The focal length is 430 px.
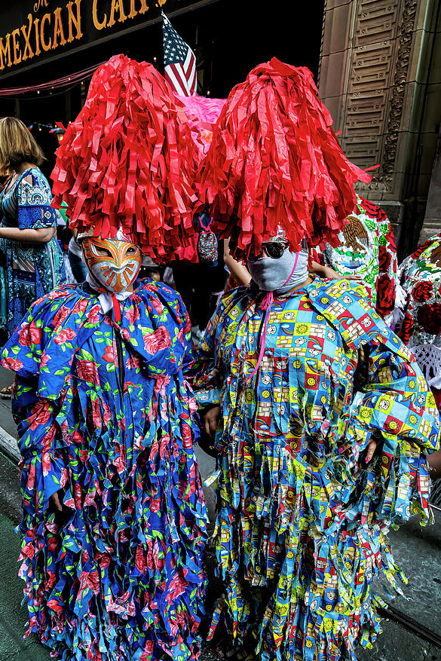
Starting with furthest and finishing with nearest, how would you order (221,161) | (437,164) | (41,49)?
(41,49)
(437,164)
(221,161)

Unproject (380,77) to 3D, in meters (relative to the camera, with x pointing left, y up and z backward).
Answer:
(-1.30, 2.07, -3.52)

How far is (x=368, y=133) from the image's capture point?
3670mm

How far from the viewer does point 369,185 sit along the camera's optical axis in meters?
3.74

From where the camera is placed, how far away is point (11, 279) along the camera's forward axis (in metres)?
3.53

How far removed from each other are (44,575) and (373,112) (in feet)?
12.7

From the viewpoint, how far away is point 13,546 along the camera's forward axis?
90.8 inches

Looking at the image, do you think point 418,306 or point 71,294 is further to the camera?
point 418,306

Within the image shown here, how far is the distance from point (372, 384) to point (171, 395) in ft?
2.24

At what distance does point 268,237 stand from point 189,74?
2983 millimetres

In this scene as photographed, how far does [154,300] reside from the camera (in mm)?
1548

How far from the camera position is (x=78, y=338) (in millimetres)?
1405

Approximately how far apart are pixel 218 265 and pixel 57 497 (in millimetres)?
2658

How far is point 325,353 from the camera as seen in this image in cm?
132

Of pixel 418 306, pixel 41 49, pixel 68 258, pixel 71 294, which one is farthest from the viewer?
pixel 41 49

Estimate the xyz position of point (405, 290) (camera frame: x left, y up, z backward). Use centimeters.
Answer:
(-98, 21, -230)

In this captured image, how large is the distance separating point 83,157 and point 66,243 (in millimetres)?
2719

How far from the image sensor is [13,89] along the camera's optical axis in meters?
7.91

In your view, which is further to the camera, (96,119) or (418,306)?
(418,306)

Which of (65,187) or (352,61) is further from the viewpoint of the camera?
(352,61)

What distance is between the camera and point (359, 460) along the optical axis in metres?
1.42

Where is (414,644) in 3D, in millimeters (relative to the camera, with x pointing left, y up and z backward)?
(-789, -1280, -1773)

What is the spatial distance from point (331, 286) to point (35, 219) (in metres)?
2.55
